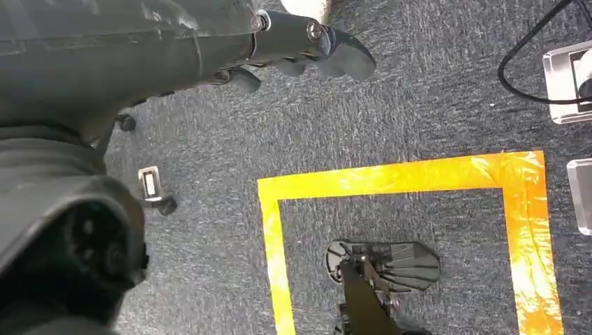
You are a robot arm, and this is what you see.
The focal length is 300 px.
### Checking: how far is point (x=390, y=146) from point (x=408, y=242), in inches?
7.4 inches

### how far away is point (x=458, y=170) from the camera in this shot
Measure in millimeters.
523 millimeters

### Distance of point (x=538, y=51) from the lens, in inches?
18.0 inches

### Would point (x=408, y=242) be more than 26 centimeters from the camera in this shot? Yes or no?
Yes

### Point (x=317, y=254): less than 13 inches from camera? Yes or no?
No

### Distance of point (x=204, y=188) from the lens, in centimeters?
87.7 centimeters

